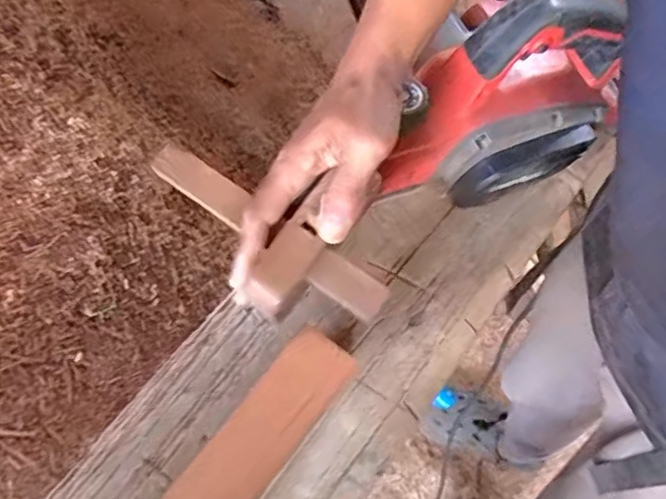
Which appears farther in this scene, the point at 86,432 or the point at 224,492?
the point at 86,432

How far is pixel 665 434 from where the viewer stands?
0.453 m

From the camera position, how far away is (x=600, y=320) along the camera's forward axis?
1.613 ft

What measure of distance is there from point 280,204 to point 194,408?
0.175 meters

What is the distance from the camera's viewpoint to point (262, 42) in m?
1.066

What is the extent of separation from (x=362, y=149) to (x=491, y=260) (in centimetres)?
19.7

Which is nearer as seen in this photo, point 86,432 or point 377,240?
point 377,240

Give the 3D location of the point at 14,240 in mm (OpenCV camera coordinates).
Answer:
(-330, -9, 595)

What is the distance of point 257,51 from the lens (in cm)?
103.6

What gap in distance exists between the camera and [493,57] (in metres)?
0.420

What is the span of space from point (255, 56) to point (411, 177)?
0.634 m

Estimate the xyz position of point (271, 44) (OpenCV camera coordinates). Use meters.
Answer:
(-0.115, -0.383, 1.079)

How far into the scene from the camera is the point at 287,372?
1.214 feet

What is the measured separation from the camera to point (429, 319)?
1.553 feet

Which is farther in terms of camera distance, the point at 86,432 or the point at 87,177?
the point at 87,177

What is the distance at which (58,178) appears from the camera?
0.628 metres

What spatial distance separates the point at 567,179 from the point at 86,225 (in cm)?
49.9

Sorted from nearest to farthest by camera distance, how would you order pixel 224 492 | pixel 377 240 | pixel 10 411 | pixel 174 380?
pixel 224 492 → pixel 174 380 → pixel 377 240 → pixel 10 411

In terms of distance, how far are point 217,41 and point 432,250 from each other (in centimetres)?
68.0

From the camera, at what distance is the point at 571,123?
473 millimetres

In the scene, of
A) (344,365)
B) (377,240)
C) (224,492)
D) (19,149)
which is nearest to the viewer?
(224,492)

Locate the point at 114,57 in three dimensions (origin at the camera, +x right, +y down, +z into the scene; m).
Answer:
(-0.312, -0.275, 0.823)

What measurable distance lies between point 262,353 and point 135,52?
607mm
